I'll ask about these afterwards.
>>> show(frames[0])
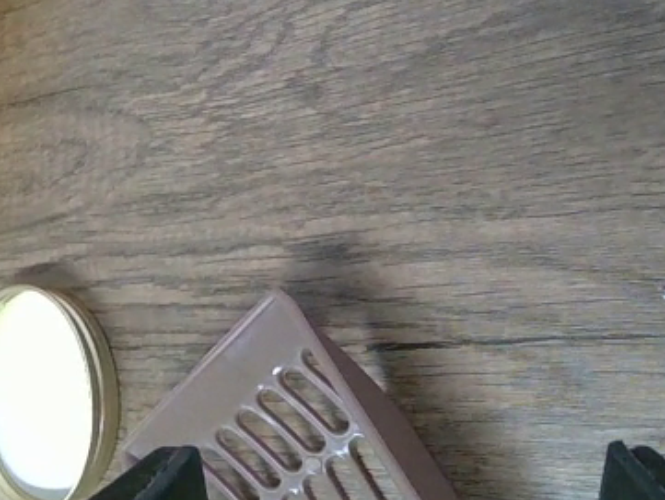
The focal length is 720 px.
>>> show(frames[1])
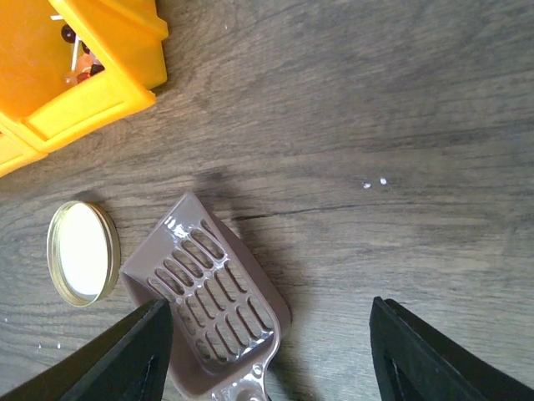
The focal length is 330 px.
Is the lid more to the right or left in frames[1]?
left
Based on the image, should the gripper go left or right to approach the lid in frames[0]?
left
